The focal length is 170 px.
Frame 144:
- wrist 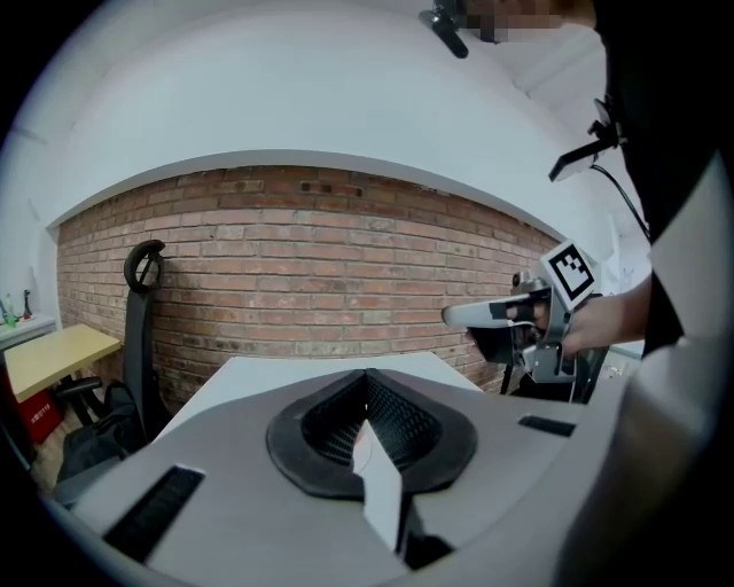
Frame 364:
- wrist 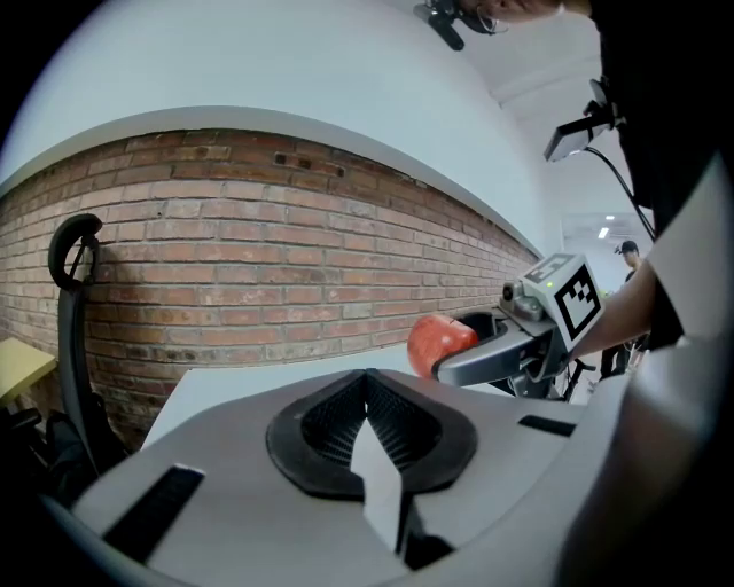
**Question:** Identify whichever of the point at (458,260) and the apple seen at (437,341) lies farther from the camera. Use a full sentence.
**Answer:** Between the point at (458,260) and the apple seen at (437,341), the greater distance from the camera belongs to the point at (458,260).

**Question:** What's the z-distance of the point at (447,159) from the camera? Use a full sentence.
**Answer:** Measured from the camera, the point at (447,159) is 560 millimetres away.

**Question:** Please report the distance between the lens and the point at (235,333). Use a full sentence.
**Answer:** The depth of the point at (235,333) is 416 millimetres.

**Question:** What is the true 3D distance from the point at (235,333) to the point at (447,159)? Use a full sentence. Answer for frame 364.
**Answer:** The vector from the point at (235,333) to the point at (447,159) has a length of 962 millimetres.

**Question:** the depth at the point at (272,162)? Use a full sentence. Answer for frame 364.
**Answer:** In camera coordinates, the point at (272,162) has a depth of 404 millimetres.

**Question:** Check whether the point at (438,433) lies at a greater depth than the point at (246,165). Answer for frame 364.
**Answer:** No

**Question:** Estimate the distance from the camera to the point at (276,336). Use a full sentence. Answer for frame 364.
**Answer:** The camera sees the point at (276,336) at a depth of 475 millimetres.

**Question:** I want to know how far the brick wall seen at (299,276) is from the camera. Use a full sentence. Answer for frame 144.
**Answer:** Judging by eye, the brick wall seen at (299,276) is 573 millimetres from the camera.

